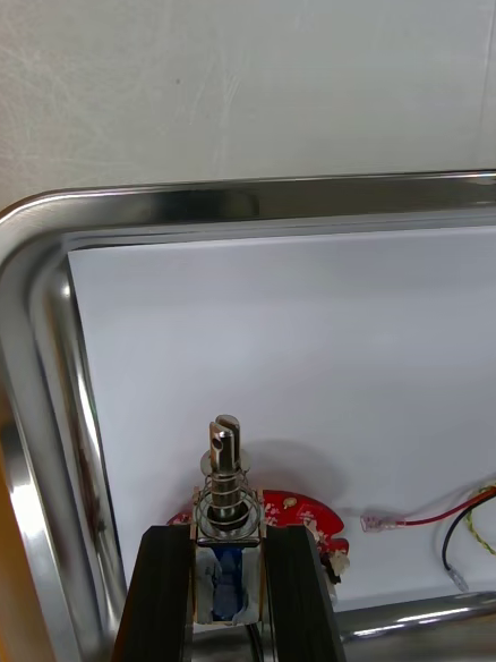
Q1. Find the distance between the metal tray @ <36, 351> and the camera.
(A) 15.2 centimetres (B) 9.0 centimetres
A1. A

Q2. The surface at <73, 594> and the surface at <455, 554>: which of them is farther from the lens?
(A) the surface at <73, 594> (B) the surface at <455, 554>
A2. B

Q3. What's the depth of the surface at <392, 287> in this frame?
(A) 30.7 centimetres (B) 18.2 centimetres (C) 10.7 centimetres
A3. B

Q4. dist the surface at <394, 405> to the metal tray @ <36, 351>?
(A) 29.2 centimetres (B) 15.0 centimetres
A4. B

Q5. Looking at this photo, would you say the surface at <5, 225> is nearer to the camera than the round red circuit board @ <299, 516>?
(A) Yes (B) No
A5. A

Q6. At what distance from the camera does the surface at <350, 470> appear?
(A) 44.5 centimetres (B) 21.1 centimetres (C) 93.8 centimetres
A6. B

